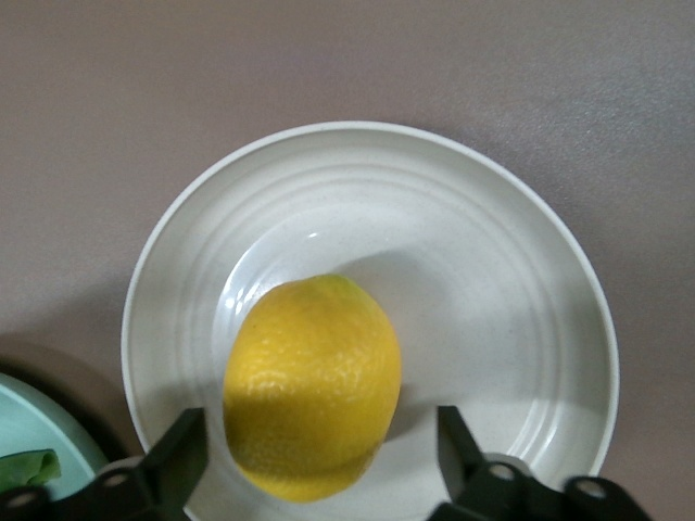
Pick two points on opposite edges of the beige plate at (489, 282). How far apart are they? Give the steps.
Real size ~ 18.9 cm
Opposite edges: (123, 321), (611, 321)
Size in the image = 611 - 123 = 488 px
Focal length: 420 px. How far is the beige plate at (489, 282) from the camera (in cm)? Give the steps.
Depth = focal length * real size / size in the image = 420 * 18.9 / 488 = 16.3 cm
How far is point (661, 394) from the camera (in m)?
0.17
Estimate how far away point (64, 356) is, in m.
0.22
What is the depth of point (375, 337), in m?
0.14
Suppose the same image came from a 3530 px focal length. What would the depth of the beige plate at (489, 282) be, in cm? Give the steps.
Depth = focal length * real size / size in the image = 3530 * 18.9 / 488 = 136.7 cm
